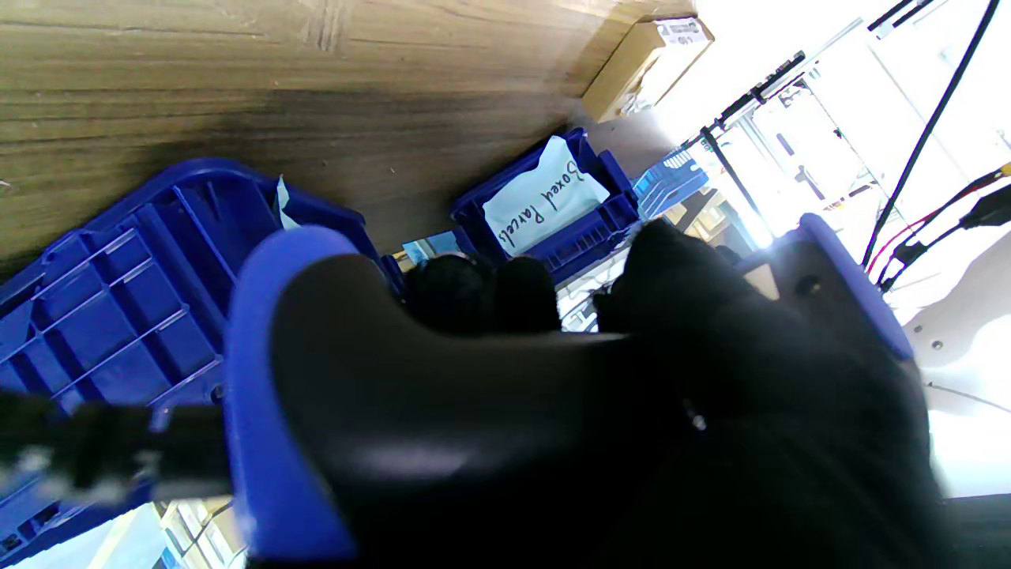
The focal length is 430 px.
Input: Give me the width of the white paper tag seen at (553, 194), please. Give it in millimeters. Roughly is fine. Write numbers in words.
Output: eighty millimetres
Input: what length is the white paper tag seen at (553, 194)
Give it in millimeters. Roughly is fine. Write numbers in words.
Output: one hundred twenty-two millimetres
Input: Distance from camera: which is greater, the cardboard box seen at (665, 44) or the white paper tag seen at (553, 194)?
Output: the white paper tag
